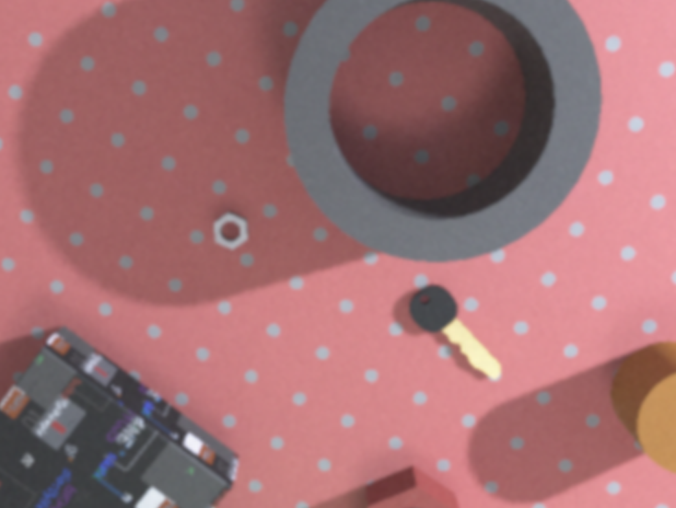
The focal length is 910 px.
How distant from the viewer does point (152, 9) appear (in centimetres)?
35.3

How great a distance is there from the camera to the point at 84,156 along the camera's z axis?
364mm

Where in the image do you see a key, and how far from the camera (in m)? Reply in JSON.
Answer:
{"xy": [447, 320], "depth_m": 0.377}

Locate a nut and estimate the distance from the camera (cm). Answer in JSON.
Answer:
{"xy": [219, 233], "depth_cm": 36.5}

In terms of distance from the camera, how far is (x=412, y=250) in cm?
32.5

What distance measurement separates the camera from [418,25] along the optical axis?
356mm

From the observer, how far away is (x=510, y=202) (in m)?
0.322

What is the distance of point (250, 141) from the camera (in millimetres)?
364

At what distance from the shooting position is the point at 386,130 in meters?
0.364
